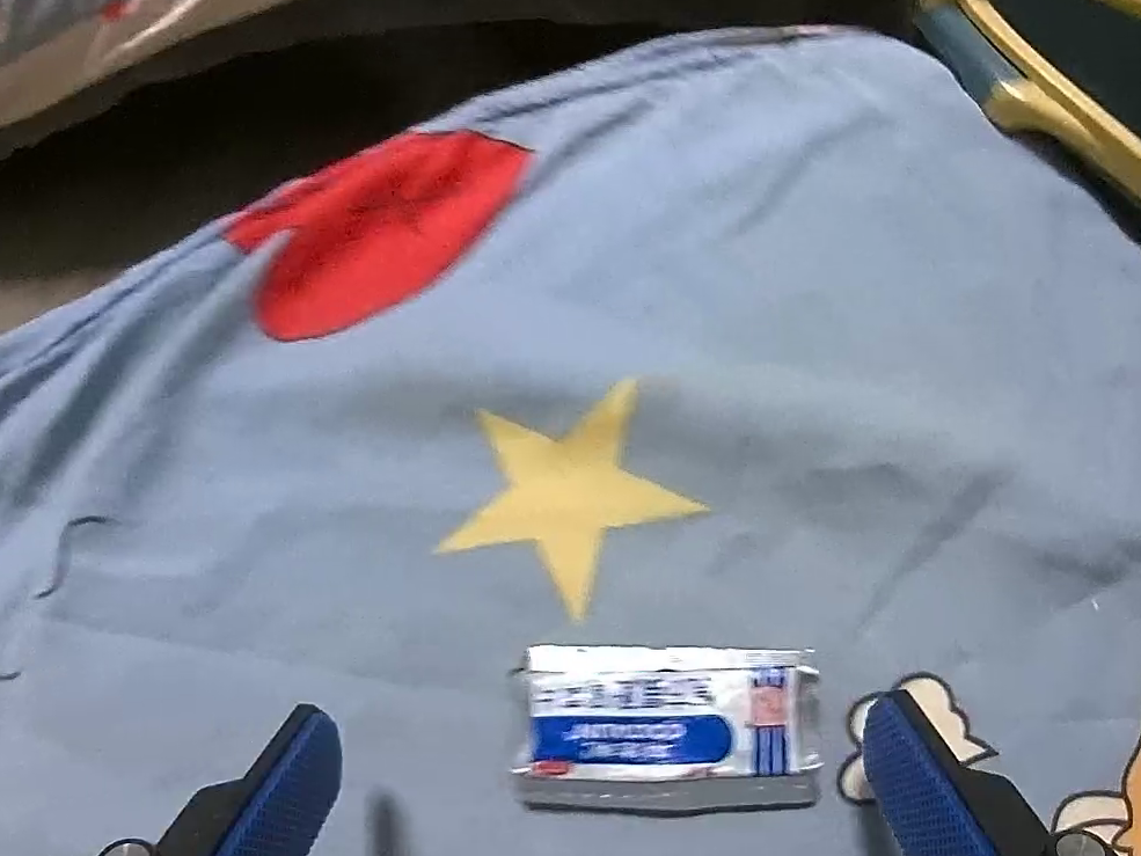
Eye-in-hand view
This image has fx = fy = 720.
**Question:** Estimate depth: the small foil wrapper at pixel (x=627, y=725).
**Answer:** around 0.125 m

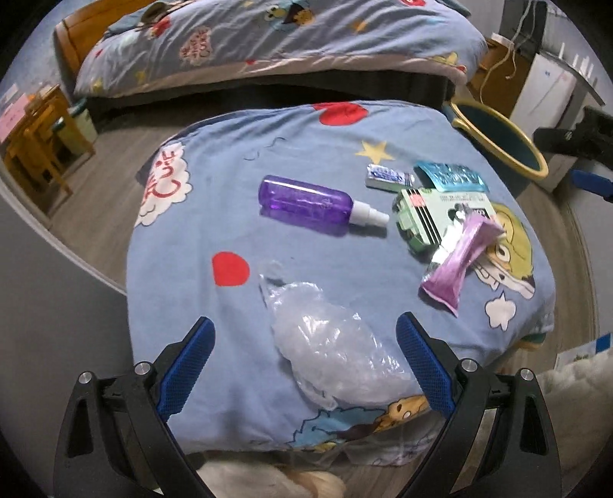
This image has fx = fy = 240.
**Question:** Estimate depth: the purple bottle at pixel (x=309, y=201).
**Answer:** around 0.212 m

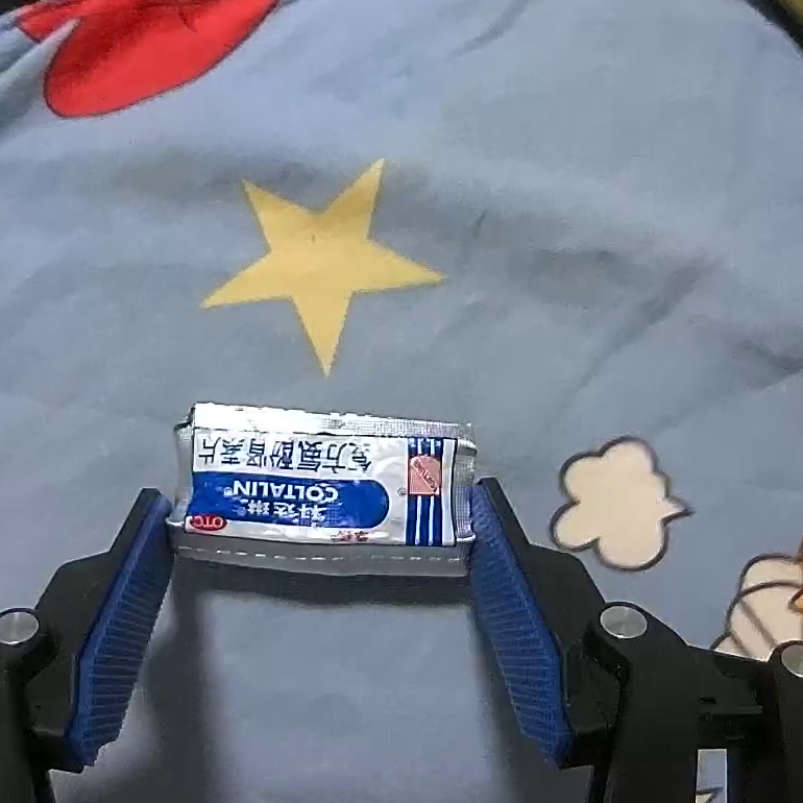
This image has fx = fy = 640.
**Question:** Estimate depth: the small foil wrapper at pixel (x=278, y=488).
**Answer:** around 0.114 m

